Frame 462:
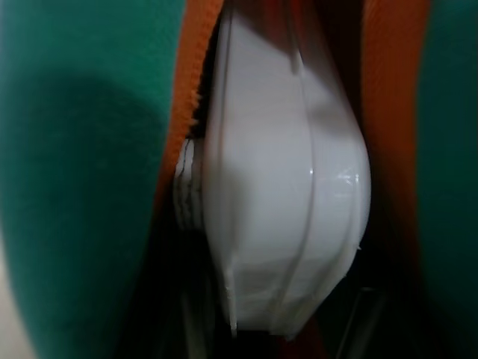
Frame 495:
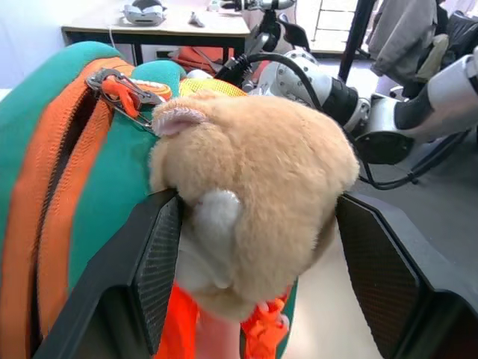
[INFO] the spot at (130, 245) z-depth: 68 mm.
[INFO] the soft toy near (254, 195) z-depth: 87 mm.
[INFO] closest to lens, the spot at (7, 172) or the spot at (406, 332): The spot at (406, 332).
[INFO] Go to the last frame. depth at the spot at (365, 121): 345 mm.
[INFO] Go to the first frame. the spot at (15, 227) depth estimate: 56 mm.
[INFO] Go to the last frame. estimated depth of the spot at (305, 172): 89 mm.
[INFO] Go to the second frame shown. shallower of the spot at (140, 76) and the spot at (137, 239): The spot at (137, 239).
